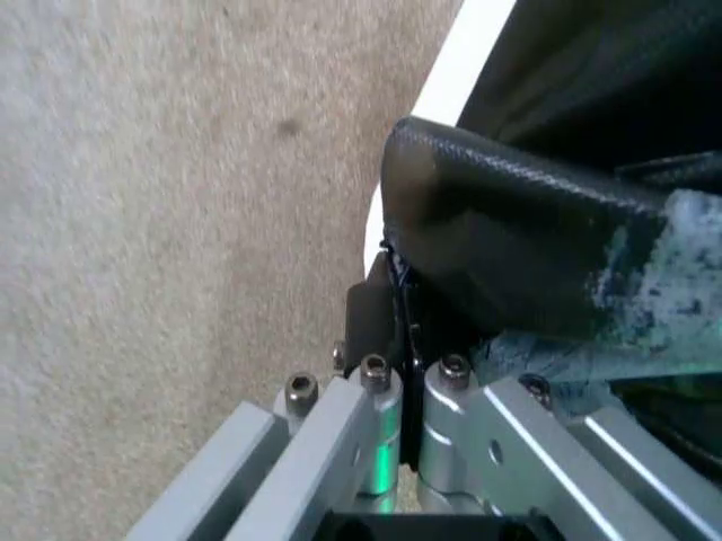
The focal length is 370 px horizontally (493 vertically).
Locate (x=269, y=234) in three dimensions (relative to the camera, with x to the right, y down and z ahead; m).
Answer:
(-0.067, -0.021, 0.271)

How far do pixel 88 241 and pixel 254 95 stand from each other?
0.467ft

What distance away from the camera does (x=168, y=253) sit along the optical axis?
24.4 cm

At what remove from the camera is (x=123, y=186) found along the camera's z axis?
9.63 inches

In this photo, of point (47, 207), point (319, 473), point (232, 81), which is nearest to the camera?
point (319, 473)

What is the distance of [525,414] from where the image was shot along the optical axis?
73 millimetres

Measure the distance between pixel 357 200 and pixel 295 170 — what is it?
0.053 meters

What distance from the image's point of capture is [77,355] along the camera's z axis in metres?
0.213

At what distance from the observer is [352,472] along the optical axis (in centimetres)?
7.8

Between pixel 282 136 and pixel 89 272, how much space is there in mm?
150

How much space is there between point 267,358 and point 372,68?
0.220m

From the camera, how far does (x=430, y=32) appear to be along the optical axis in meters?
0.372

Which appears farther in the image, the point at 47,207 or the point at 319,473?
the point at 47,207

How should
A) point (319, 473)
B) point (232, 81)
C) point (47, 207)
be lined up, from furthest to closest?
point (232, 81), point (47, 207), point (319, 473)

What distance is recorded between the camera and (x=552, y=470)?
0.063 metres

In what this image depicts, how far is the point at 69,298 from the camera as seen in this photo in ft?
0.715

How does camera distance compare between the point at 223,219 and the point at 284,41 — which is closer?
the point at 223,219

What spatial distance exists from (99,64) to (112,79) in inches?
0.44

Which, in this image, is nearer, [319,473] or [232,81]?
[319,473]

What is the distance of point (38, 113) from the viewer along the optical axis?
23.7 cm

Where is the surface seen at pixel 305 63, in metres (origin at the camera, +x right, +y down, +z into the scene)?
(-0.046, -0.136, 0.315)

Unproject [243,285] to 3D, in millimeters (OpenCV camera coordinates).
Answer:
(-81, 7, 255)

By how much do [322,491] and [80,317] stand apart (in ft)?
0.731
